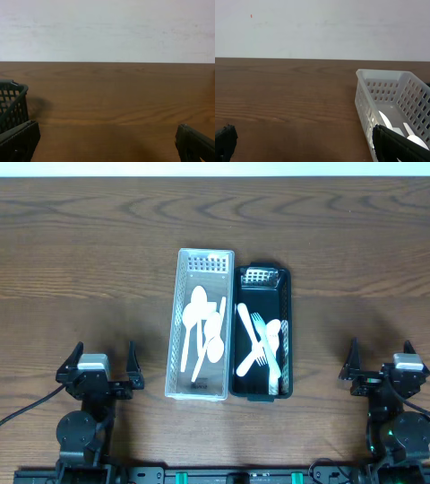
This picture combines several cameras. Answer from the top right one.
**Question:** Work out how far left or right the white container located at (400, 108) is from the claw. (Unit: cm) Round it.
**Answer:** 24cm to the right

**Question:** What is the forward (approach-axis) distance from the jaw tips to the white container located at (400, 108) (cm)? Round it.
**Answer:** Around 22cm

